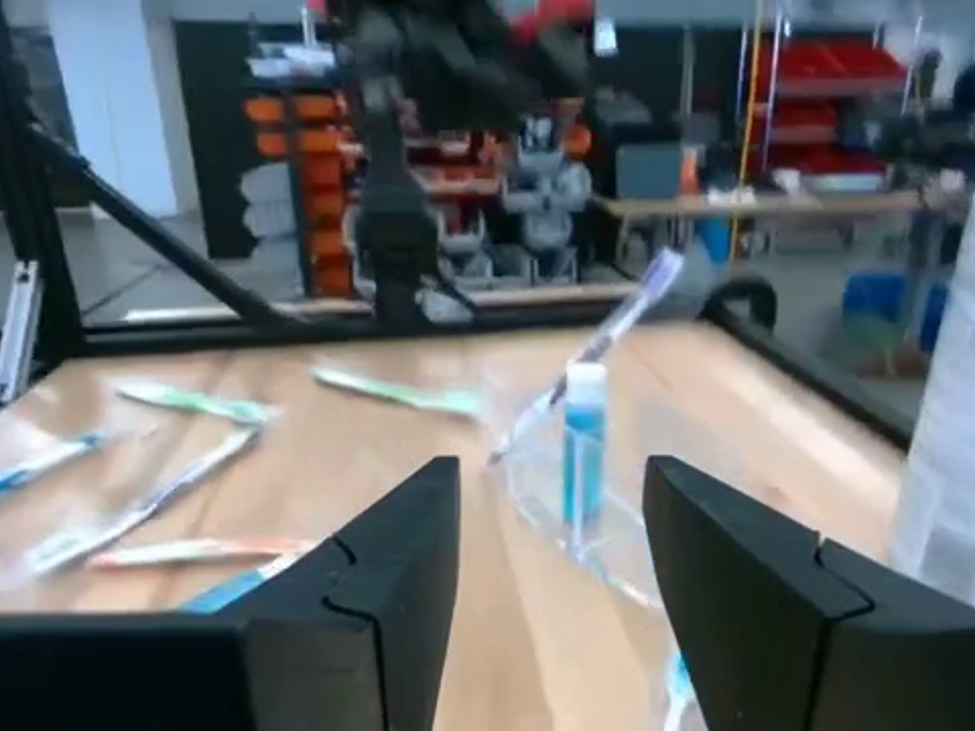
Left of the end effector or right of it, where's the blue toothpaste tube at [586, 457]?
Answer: Easy: right.
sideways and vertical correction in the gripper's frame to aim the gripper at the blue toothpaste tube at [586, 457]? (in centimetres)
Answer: Go 4.3 centimetres right and 11.7 centimetres down.
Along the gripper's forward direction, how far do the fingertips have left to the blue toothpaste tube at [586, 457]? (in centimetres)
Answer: 22.6 centimetres forward.
